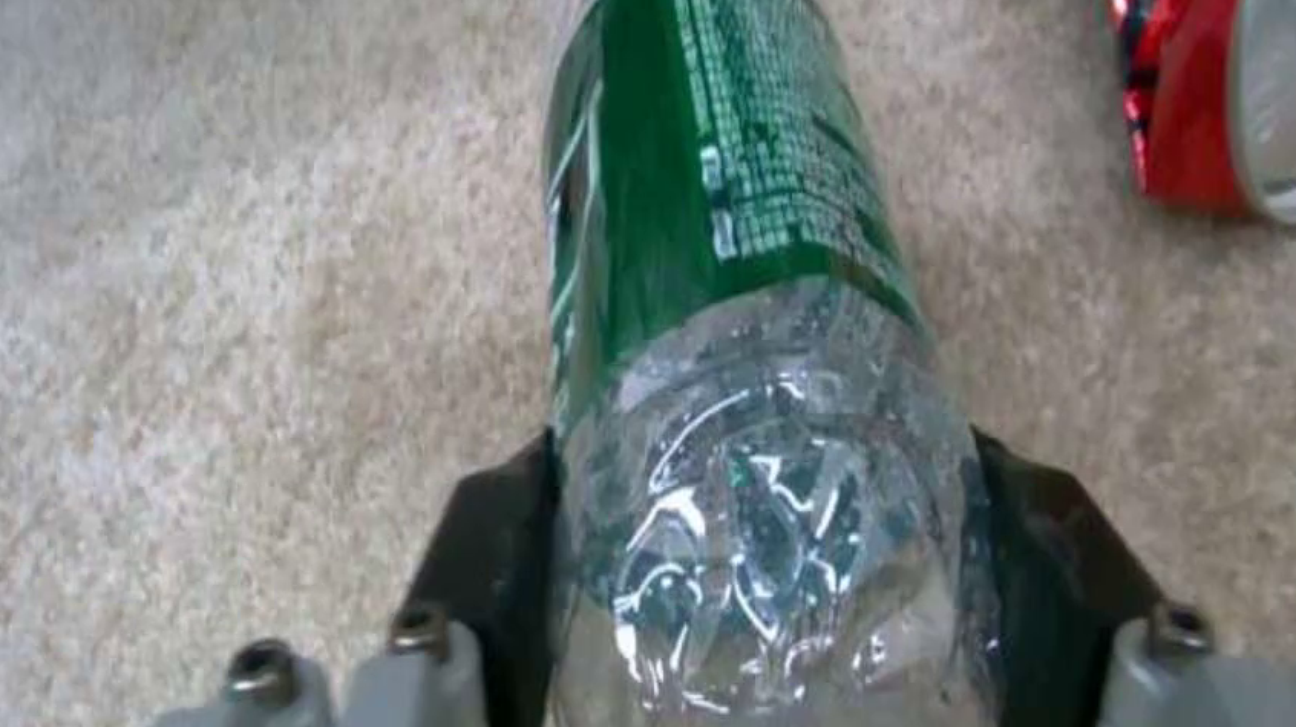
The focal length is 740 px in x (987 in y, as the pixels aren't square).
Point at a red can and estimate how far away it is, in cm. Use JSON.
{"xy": [1266, 32], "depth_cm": 10.6}
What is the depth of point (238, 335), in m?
0.183
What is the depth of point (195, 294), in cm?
19.2
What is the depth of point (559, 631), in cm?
9.6
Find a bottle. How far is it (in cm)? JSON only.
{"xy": [775, 606], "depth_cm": 8.6}
